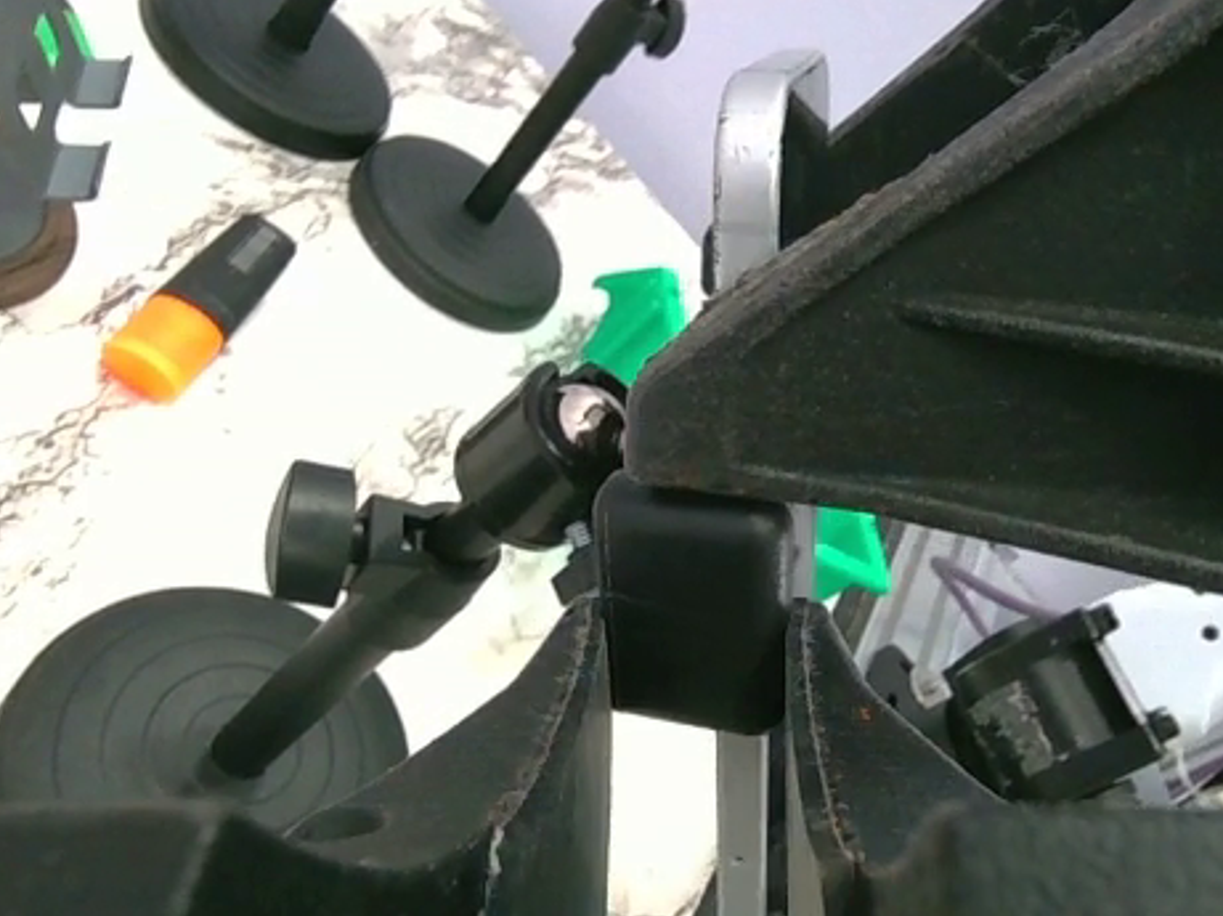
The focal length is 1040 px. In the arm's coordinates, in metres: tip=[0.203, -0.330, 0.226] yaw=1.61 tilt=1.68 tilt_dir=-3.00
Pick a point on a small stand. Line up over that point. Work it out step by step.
Small stand: pixel (250, 41)
Going straight down, the gripper lands at: (704, 625)
Offset right in the picture: about -0.128 m
Offset up in the picture: about 0.381 m
Picture right, in the arm's axes = (cos(yaw), sin(yaw)) = (cos(1.61), sin(1.61)) = (-0.039, 0.999)
Picture up, in the arm's axes = (-sin(yaw), cos(yaw)) = (-0.999, -0.039)
Move = offset right * picture right + offset up * picture up = -0.128 * (-0.039, 0.999) + 0.381 * (-0.999, -0.039) = (-0.376, -0.143) m
Target = tip + move = (0.203, -0.330) + (-0.376, -0.143) = (-0.173, -0.473) m
Distance to move = sqrt((-0.376)^2 + (-0.143)^2) = 0.402 m
Lined up already (within 0.02 m)? 0.402 >= 0.02, so no
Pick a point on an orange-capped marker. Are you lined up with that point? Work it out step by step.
Orange-capped marker: pixel (179, 333)
Going straight down, the gripper lands at: (704, 625)
Offset right in the picture: about -0.081 m
Offset up in the picture: about 0.200 m
Picture right, in the arm's axes = (cos(yaw), sin(yaw)) = (cos(1.61), sin(1.61)) = (-0.039, 0.999)
Picture up, in the arm's axes = (-sin(yaw), cos(yaw)) = (-0.999, -0.039)
Move = offset right * picture right + offset up * picture up = -0.081 * (-0.039, 0.999) + 0.200 * (-0.999, -0.039) = (-0.197, -0.089) m
Target = tip + move = (0.203, -0.330) + (-0.197, -0.089) = (0.006, -0.419) m
Distance to move = sqrt((-0.197)^2 + (-0.089)^2) = 0.216 m
Lined up (within 0.02 m)? 0.216 >= 0.02, so no
